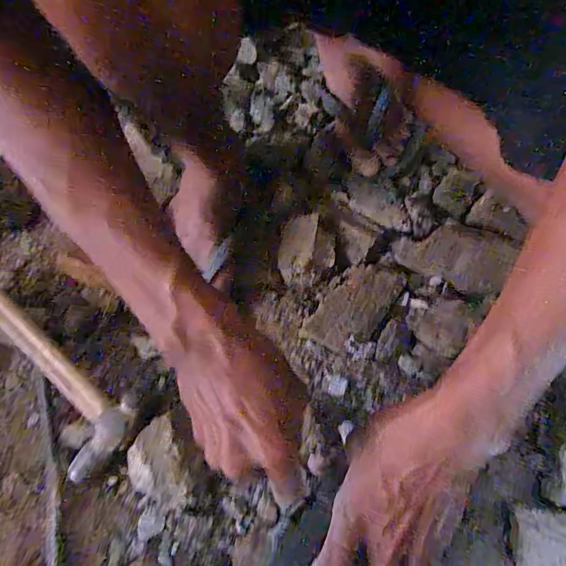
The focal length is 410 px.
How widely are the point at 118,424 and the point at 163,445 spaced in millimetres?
50

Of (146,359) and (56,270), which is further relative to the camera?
(56,270)

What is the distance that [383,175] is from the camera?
0.514m

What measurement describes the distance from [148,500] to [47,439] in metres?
0.113

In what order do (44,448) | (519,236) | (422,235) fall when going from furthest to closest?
(422,235), (519,236), (44,448)

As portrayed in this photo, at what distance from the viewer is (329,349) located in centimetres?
40.3

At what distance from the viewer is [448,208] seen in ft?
1.569

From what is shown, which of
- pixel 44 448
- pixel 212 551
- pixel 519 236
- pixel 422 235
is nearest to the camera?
pixel 212 551

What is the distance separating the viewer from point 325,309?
1.390 ft

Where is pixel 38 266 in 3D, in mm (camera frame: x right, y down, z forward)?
(-290, -20, 484)

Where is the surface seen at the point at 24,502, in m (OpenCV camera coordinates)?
(-0.220, 0.187, 0.349)

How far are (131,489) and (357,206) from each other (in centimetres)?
38.5

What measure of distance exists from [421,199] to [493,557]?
0.359 metres

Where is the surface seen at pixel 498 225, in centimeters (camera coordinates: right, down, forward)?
(23.5, -6.2, 44.5)

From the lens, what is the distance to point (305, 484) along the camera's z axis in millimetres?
339

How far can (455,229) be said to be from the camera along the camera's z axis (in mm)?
464

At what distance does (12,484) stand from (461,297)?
45.4cm

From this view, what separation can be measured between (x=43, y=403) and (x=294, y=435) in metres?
0.238

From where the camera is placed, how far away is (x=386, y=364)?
0.395 metres

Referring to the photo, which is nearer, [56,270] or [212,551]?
[212,551]

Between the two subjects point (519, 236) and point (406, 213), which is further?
point (406, 213)

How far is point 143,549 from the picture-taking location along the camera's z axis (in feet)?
1.067

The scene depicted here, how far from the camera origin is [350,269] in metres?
0.459
